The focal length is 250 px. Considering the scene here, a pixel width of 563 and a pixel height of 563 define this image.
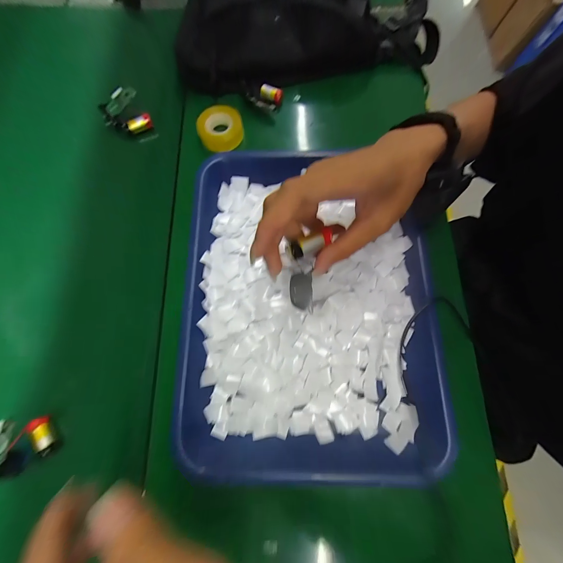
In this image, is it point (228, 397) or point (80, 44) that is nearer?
point (228, 397)

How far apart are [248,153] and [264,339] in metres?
0.214

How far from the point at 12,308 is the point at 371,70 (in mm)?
763

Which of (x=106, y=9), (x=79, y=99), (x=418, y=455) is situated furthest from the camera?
(x=79, y=99)

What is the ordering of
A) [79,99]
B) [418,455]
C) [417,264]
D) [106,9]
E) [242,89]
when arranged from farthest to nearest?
[79,99] → [106,9] → [242,89] → [417,264] → [418,455]

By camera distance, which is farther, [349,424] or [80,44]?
[80,44]

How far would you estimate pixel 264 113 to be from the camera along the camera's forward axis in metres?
0.340

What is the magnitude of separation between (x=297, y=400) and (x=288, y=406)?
0.034 feet

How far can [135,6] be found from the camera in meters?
0.402

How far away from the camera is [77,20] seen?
406 mm

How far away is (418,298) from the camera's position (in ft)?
0.850

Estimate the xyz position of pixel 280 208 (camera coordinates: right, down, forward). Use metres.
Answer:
(-0.001, -0.042, 0.143)

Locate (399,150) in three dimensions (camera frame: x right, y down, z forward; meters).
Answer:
(0.084, -0.093, 0.174)

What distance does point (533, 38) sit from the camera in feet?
4.111

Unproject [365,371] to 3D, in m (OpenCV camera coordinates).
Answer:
(0.086, 0.093, 0.255)

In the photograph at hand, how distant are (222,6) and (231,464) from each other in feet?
1.762

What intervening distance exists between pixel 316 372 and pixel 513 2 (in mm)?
2318

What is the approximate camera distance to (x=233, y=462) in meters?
0.220

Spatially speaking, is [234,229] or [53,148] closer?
[234,229]

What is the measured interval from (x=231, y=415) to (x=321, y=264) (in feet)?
0.579

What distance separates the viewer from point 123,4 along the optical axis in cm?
39.7

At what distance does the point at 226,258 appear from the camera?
26.6 cm

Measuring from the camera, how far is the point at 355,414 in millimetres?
246
